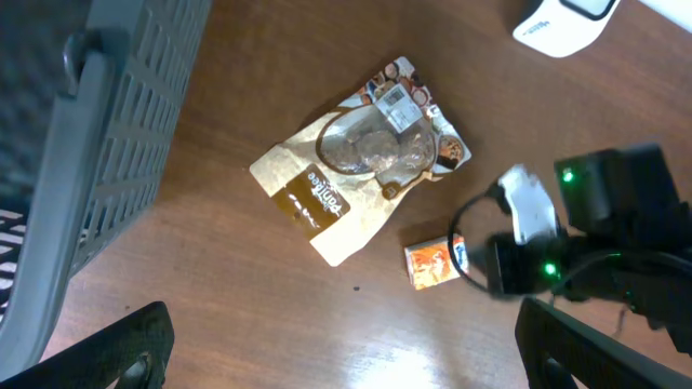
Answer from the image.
How far across, left or right, is the snack packet at pixel (337, 176) from the jaws (millimetres)?
=> left 12 millimetres
how far do the fingers have to go forward to get to the snack packet at pixel (337, 176)
(Unit: millimetres)
=> around 305 millimetres
